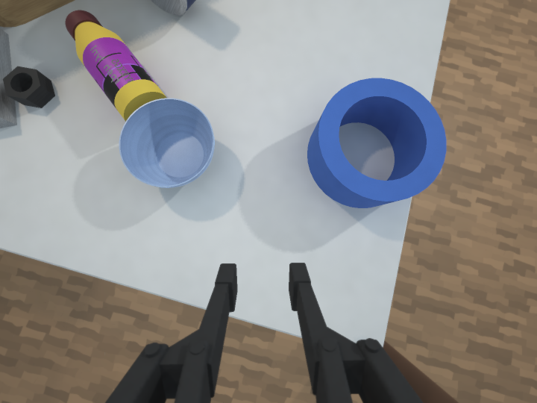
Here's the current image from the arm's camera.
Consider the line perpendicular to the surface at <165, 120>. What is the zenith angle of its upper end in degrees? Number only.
59
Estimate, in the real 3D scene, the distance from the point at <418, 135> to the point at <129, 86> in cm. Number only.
25.8
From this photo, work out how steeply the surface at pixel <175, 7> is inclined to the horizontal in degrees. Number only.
90
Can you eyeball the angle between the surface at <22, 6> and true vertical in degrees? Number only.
0
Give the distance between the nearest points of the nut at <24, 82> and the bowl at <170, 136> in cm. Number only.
11.1
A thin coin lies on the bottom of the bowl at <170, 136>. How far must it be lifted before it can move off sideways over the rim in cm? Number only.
3.4
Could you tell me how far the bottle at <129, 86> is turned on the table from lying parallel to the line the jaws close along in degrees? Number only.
52
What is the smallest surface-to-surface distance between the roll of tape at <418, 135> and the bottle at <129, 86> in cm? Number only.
14.5
